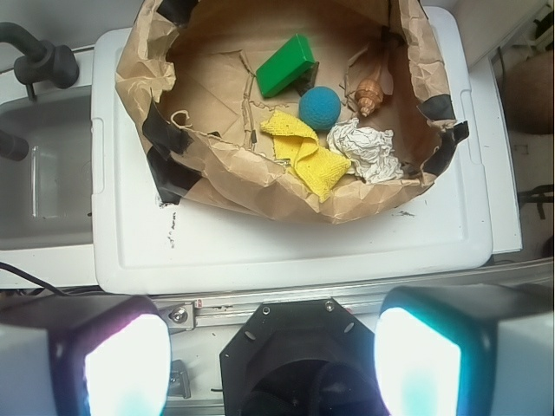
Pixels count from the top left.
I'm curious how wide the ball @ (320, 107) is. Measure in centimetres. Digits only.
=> 4
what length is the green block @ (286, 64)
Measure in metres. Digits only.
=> 0.06
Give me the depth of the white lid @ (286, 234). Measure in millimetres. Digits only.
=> 286
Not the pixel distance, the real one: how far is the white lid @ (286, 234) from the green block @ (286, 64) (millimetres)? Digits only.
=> 166
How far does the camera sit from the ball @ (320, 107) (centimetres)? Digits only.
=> 27
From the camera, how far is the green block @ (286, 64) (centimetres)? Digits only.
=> 27
